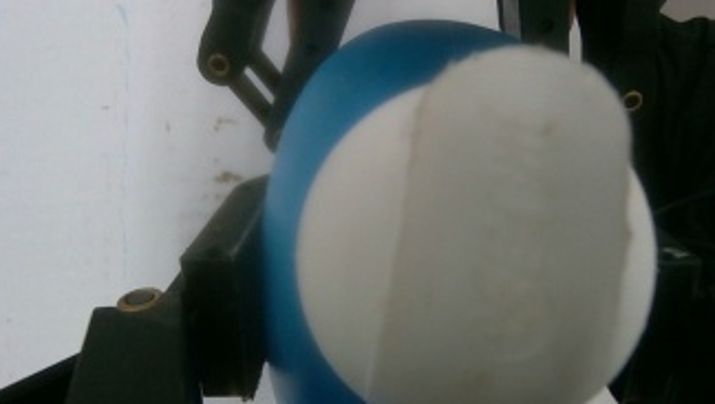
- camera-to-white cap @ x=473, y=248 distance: 5.7 centimeters
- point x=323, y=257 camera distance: 6.5 centimeters
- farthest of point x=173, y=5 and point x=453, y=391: point x=173, y=5
